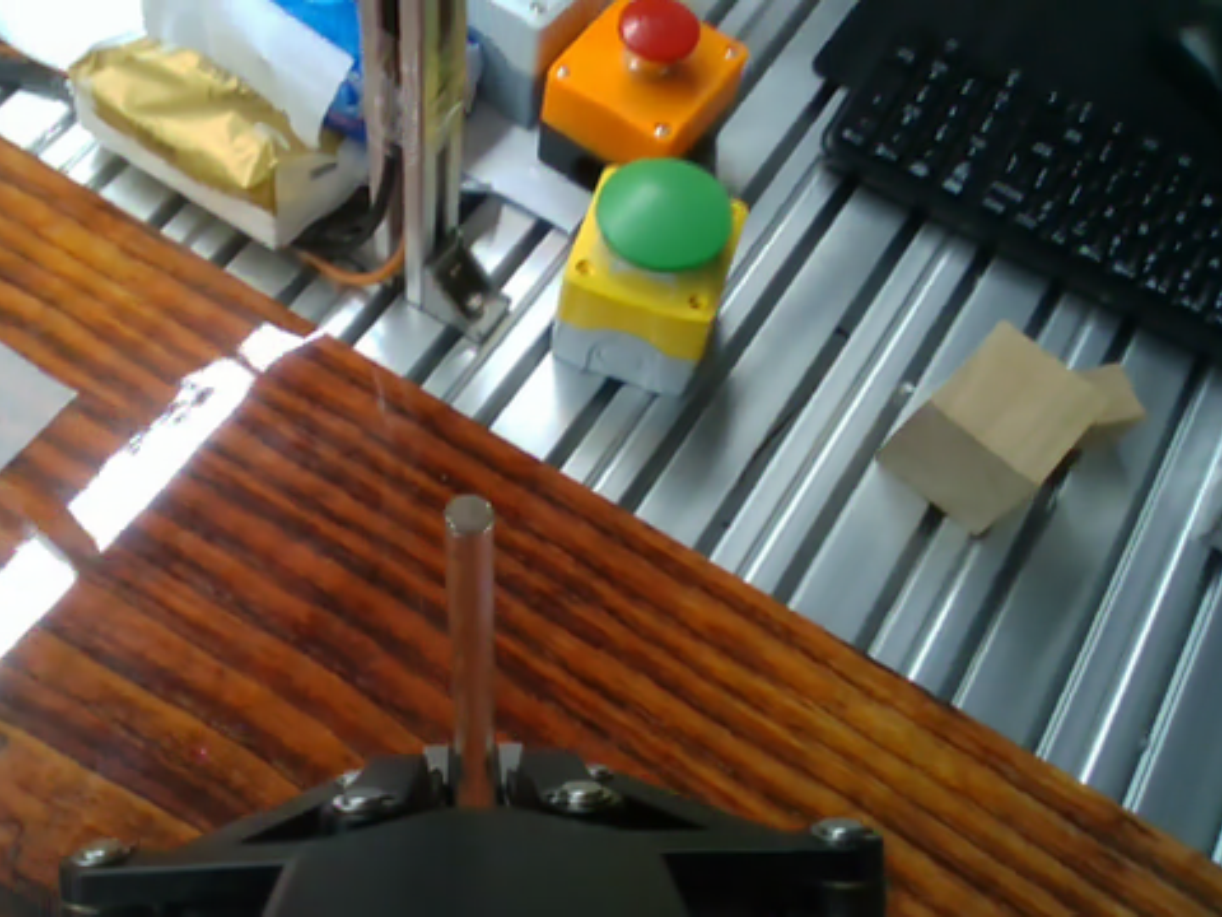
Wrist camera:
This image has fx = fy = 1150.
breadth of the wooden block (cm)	5.4
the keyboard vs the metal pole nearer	metal pole
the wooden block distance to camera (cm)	49.9
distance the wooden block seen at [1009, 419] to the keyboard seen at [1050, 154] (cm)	20.3
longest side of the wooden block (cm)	8.0
